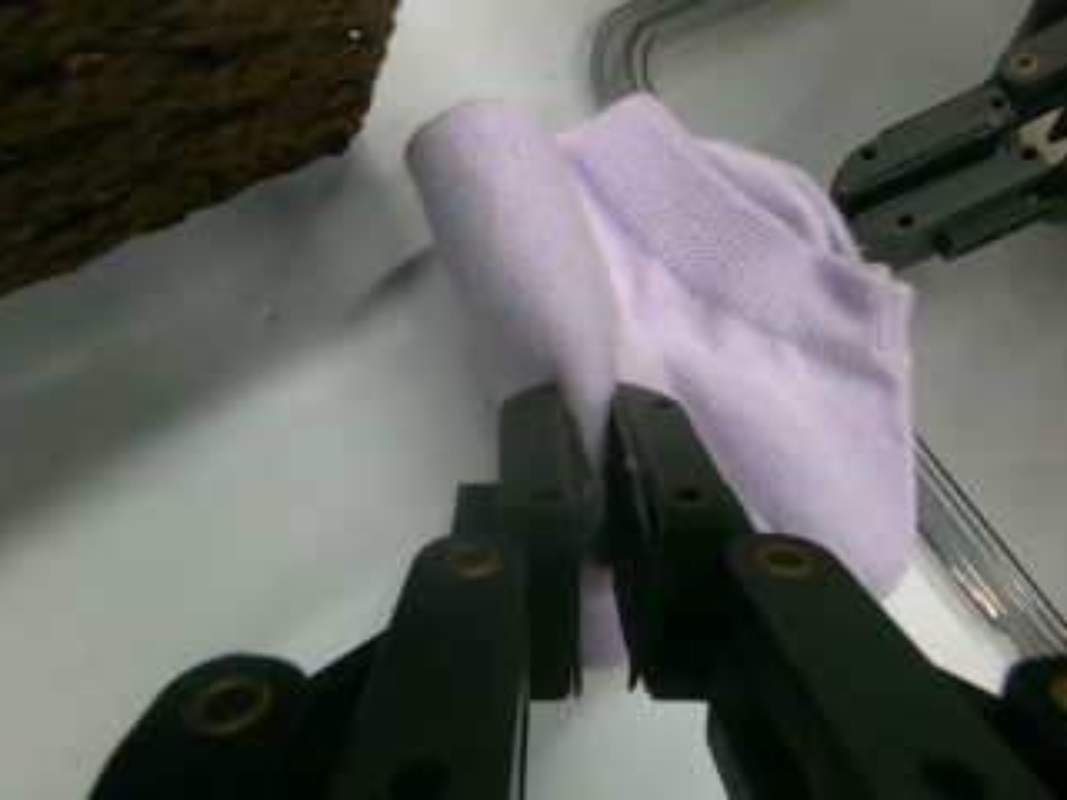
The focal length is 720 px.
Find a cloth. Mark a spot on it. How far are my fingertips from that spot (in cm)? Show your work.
Where the fingertips would meet: pixel (584, 441), depth ≈ 11.2 cm
Cloth: pixel (648, 251), depth ≈ 11.2 cm
Forward = object depth - fingertip depth = 11.2 - 11.2 = 0.0 cm
Right of the fingertips ≈ 1.0 cm
Down from the fingertips ≈ -2.9 cm
Distance = sqrt(forward^2 + right^2 + down^2) = sqrt(0.0^2 + 1.0^2 + (-2.9)^2) = 3.1 cm
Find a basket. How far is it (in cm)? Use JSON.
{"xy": [31, 128], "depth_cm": 8.5}
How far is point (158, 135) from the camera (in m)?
0.100
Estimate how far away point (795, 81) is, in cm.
20.0
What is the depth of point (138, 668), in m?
0.101
